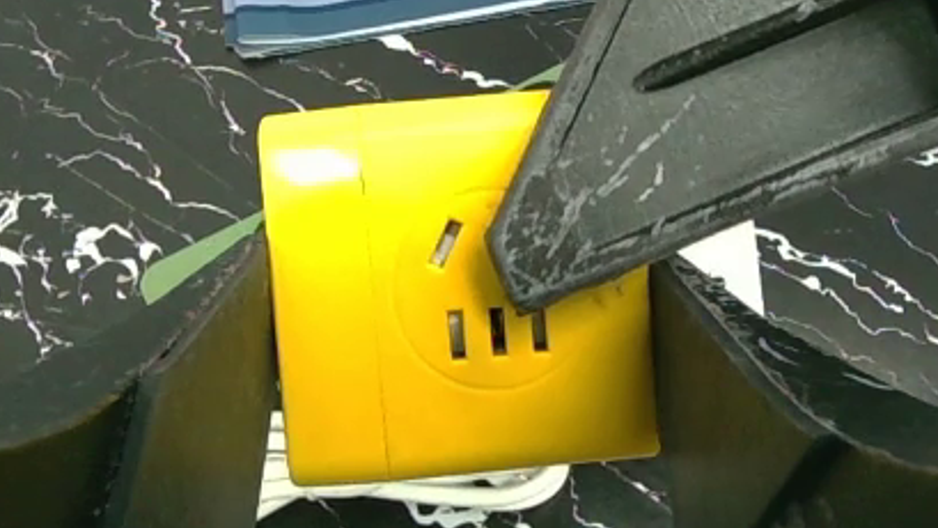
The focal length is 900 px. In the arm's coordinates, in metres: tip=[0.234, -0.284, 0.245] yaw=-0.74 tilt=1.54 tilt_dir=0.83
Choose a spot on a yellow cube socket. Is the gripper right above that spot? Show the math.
Yellow cube socket: at (413, 368)
Spot straight below the gripper: (473, 273)
Gap right in the picture ≈ -0.009 m
Gap up in the picture ≈ -0.020 m
Picture right, in the arm's axes = (cos(yaw), sin(yaw)) = (cos(-0.74), sin(-0.74)) = (0.738, -0.674)
Picture up, in the arm's axes = (-sin(yaw), cos(yaw)) = (0.674, 0.738)
Move = gap right · picture right + gap up · picture up = -0.009 · (0.738, -0.674) + (-0.020) · (0.674, 0.738) = (-0.020, -0.009) m
Goal = tip + move = (0.234, -0.284) + (-0.020, -0.009) = (0.214, -0.293) m
Length of the move = √((-0.020)² + (-0.009)²) = 0.022 m
Lined up (within 0.02 m)? 0.022 ≥ 0.02, so no
